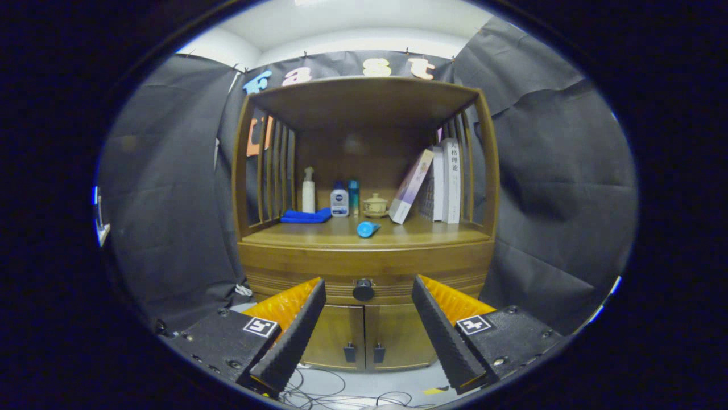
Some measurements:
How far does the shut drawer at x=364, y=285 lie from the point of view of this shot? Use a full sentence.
The distance from the camera to the shut drawer at x=364, y=285 is 28.2 cm.
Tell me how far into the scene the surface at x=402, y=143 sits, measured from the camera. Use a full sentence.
From where the picture was taken, the surface at x=402, y=143 is about 66.3 cm away.
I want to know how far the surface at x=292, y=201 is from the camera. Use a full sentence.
As far as I can tell, the surface at x=292, y=201 is 64.6 cm from the camera.
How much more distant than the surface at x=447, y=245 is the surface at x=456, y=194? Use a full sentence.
Along the optical axis, the surface at x=456, y=194 is offset behind the surface at x=447, y=245 by 14.0 cm.
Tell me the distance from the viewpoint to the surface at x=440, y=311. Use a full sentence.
Relative to the camera, the surface at x=440, y=311 sits at a depth of 8.5 cm.
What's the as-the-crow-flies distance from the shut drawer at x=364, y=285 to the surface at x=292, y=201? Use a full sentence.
The surface at x=292, y=201 lies at a distance from the shut drawer at x=364, y=285 of about 49.1 cm.
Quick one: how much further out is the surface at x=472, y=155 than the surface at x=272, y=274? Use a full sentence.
Measured from the camera, the surface at x=472, y=155 sits behind the surface at x=272, y=274 by 7.6 cm.
